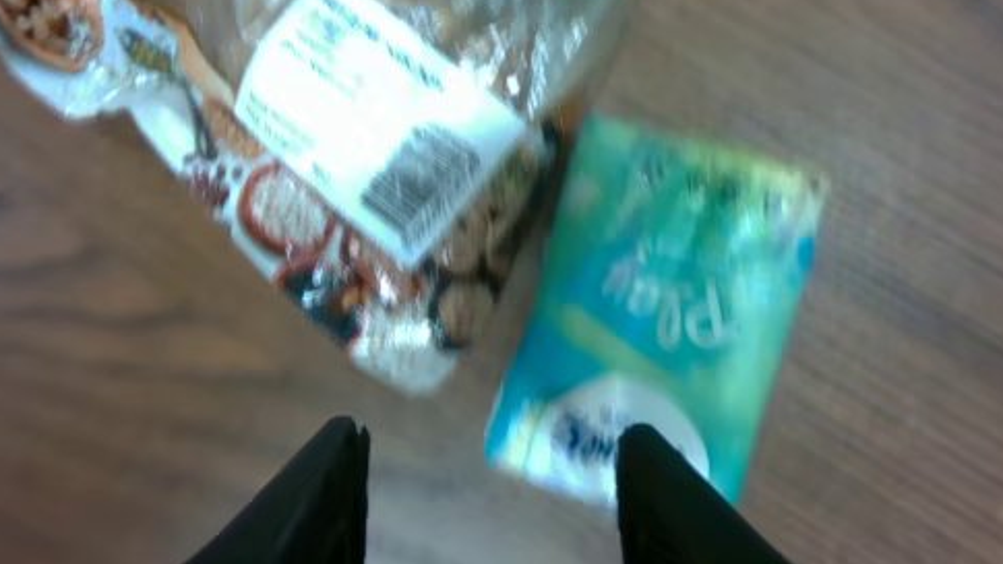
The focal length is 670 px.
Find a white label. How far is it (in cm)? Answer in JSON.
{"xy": [367, 110], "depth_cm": 12.9}
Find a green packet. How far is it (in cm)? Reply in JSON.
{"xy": [679, 255], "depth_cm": 12.8}
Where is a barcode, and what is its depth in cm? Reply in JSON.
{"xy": [427, 174], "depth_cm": 13.3}
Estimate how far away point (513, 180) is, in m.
0.138
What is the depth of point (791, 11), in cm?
15.6
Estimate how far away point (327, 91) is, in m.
0.127
